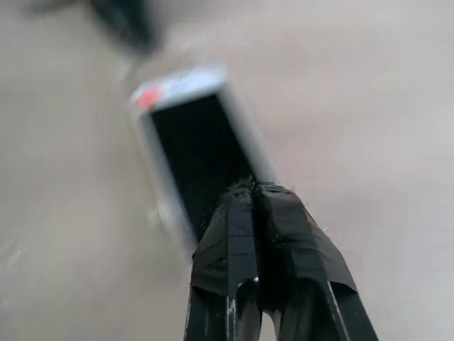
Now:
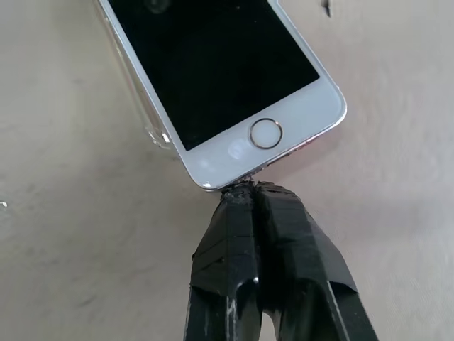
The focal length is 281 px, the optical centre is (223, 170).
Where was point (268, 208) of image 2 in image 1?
on the gripper
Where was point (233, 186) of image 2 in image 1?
on the gripper
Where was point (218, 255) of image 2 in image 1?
on the gripper
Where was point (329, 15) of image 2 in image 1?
hidden
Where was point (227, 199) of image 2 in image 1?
on the gripper
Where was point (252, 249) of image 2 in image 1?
on the gripper
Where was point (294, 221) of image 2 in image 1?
on the gripper
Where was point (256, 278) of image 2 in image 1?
on the gripper
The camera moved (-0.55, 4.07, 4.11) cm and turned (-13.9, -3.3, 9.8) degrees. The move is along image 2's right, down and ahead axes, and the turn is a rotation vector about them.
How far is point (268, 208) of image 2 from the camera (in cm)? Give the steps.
Same point in image 1: it moves with the camera, so can't triangulate
Depth ≈ 7.3 cm
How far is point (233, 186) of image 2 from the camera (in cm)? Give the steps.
Same point in image 1: it moves with the camera, so can't triangulate
Depth ≈ 9.6 cm
